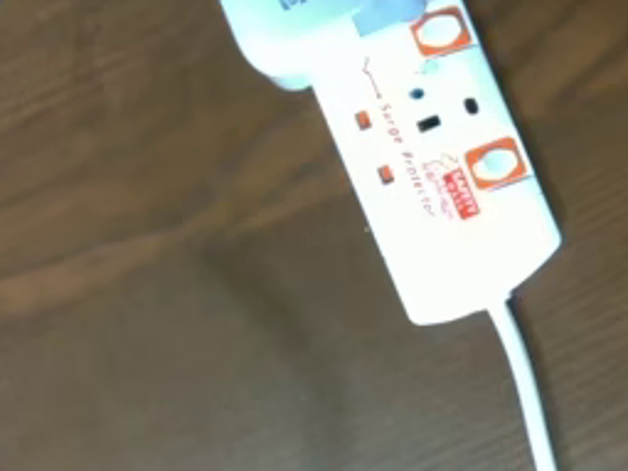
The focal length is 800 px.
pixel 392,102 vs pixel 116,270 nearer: pixel 392,102
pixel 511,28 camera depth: 12.5in
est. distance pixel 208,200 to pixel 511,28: 5.5in
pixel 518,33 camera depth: 12.5in
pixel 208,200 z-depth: 13.4in
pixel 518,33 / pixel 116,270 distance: 7.5in
